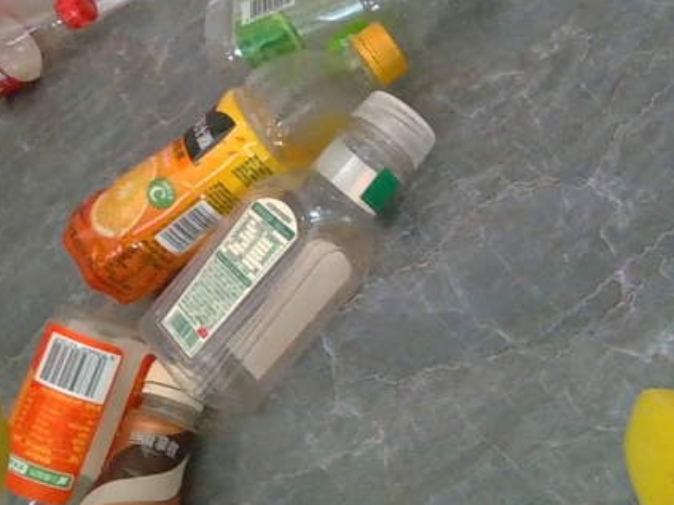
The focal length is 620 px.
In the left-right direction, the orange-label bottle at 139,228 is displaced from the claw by 9.0 cm to the left.
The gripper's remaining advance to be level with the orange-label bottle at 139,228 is 21.0 cm.
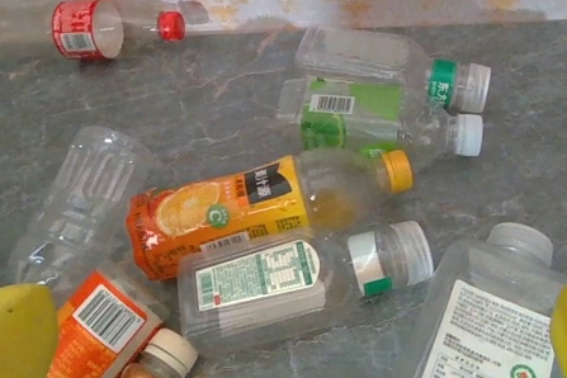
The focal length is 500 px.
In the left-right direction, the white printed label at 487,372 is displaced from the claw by 9.9 cm to the right.
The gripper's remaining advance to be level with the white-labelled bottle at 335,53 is 33.7 cm.
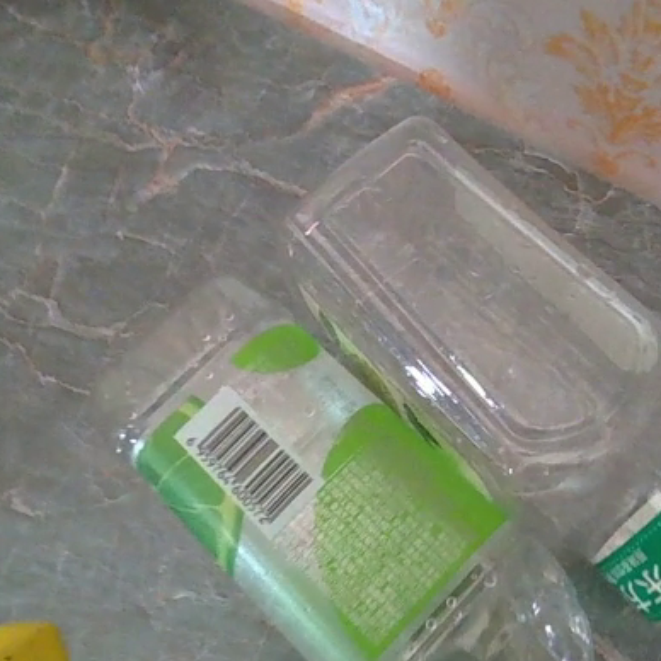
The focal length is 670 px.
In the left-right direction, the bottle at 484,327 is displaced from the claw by 2.2 cm to the right.
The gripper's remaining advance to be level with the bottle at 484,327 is 8.3 cm.
